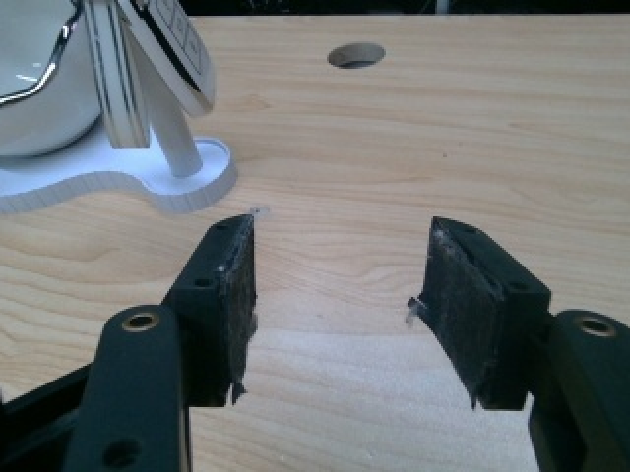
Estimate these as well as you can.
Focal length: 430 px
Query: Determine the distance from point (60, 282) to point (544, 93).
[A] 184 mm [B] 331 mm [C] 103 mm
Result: B
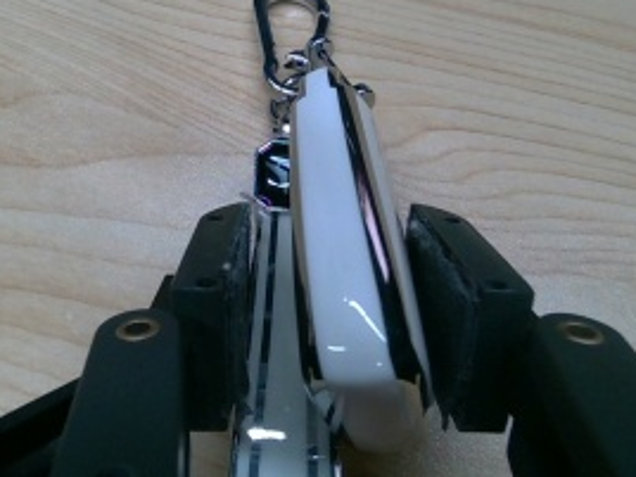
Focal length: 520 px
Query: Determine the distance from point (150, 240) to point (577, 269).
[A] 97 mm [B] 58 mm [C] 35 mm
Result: A
